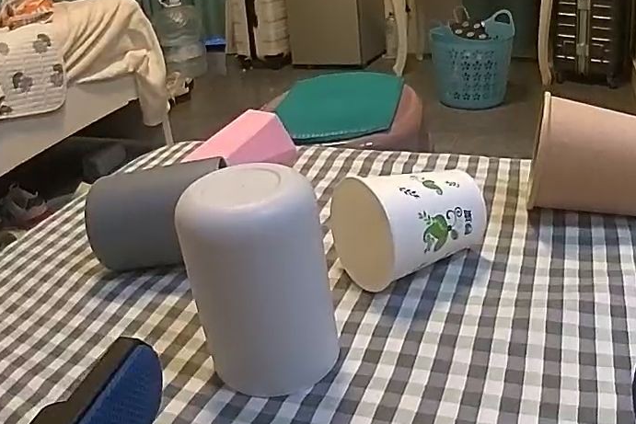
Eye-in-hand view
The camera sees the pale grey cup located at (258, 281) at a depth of 24.3 centimetres.
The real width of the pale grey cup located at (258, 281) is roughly 6.6 centimetres.
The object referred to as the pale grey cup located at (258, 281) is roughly 11.7 centimetres long.
